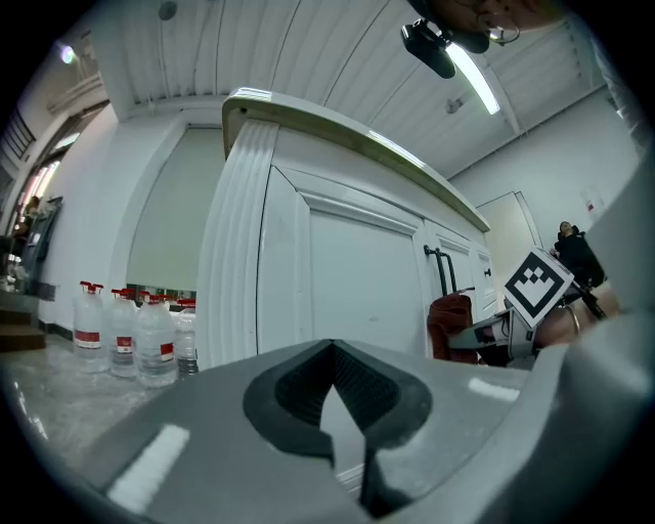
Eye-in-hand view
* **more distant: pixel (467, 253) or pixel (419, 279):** pixel (467, 253)
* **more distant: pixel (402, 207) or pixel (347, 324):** pixel (402, 207)
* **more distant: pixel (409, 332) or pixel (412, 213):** pixel (412, 213)
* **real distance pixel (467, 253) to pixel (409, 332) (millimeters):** 364
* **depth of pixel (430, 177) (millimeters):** 291
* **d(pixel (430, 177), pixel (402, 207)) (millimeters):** 144
